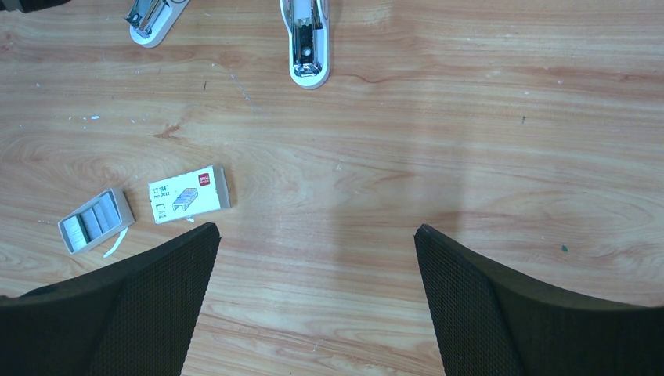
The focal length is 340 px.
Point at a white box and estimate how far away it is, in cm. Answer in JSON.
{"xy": [187, 195], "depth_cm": 24.0}
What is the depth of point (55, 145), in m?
0.29
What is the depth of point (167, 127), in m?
0.26
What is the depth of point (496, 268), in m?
0.09
